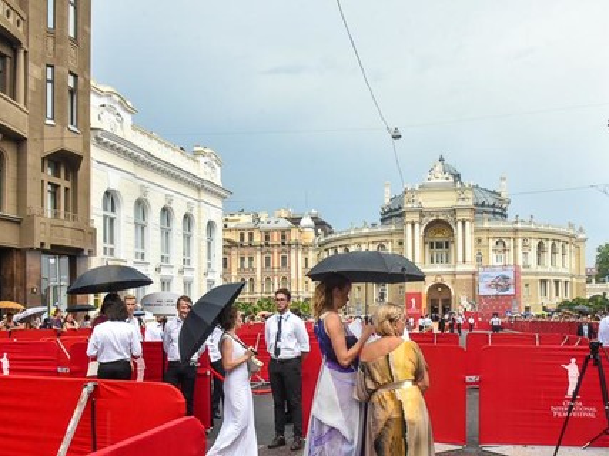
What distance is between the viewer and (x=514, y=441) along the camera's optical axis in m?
9.36

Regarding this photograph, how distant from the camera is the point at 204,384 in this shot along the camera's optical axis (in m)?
11.3

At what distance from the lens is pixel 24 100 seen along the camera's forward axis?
88.1 feet

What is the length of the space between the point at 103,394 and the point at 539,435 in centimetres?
568

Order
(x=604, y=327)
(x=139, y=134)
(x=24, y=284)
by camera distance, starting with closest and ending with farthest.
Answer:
(x=604, y=327) < (x=24, y=284) < (x=139, y=134)

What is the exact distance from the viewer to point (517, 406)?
9.36 m

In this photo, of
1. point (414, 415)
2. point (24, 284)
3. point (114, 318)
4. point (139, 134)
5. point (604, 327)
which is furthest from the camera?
point (139, 134)

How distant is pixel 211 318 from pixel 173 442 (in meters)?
1.74

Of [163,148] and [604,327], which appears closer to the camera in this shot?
[604,327]

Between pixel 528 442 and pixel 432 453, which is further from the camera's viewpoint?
pixel 528 442

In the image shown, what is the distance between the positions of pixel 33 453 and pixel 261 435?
14.8 feet

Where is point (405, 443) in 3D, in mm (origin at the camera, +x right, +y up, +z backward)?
(771, -1644, -5716)

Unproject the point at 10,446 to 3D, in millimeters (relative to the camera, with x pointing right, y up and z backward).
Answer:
(-2441, -1824, -6474)

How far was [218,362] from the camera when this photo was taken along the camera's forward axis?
11.5 meters

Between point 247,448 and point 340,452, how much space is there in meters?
1.02

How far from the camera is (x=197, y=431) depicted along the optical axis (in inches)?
206

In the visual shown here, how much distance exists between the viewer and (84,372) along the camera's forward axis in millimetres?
11447

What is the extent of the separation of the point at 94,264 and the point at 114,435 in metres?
30.1

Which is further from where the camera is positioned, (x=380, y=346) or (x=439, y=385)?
(x=439, y=385)

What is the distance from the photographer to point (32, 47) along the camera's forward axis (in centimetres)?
2726

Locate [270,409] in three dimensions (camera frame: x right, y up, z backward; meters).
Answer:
(-0.57, -3.07, -12.85)

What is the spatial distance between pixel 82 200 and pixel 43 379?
25477 millimetres

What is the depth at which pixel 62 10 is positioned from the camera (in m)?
29.0
